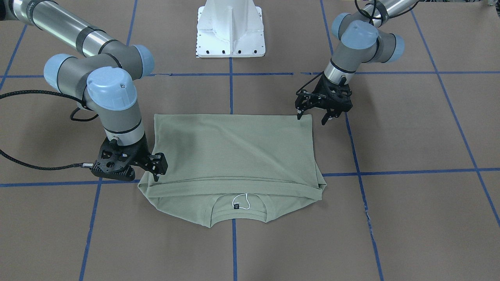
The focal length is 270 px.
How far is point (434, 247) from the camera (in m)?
0.78
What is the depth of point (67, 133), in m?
0.88
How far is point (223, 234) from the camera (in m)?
0.76
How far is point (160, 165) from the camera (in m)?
0.65
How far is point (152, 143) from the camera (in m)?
0.87
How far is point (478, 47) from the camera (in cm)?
112.7
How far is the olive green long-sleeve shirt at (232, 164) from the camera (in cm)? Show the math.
Opposite edges: (232, 114), (232, 214)
Real size ≈ 32.7 cm
Size in the image = 214 - 114 = 100 px
Distance from the camera = focal length × real size / size in the image = 270 × 32.7 / 100 = 88.3 cm
